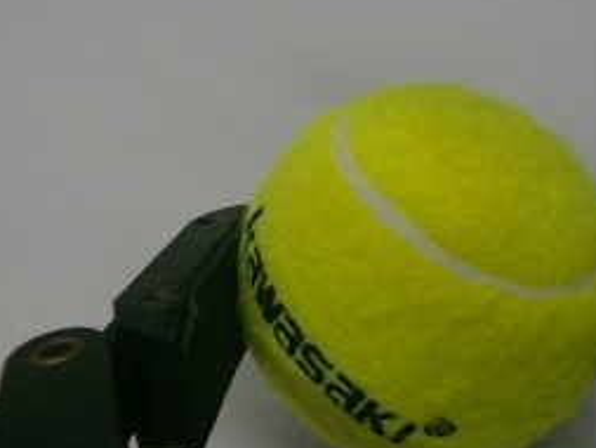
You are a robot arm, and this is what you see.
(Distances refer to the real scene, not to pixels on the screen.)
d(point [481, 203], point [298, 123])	92 millimetres
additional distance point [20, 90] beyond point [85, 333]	102 millimetres
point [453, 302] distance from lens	64 millimetres
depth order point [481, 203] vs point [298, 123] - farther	point [298, 123]
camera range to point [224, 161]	150 millimetres
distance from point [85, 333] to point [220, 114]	98 millimetres
